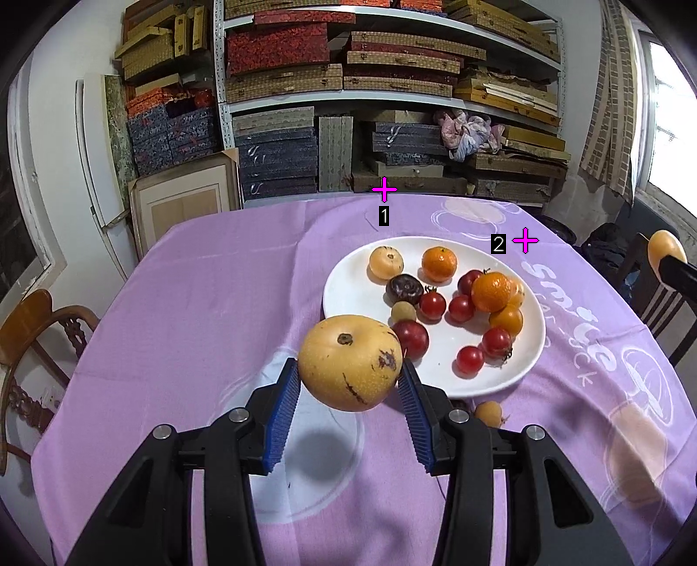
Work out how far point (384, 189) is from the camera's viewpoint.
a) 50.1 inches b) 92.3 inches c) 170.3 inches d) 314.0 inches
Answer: a
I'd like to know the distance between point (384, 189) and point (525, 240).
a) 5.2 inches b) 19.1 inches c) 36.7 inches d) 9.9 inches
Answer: c
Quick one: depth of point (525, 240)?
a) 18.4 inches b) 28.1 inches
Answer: a
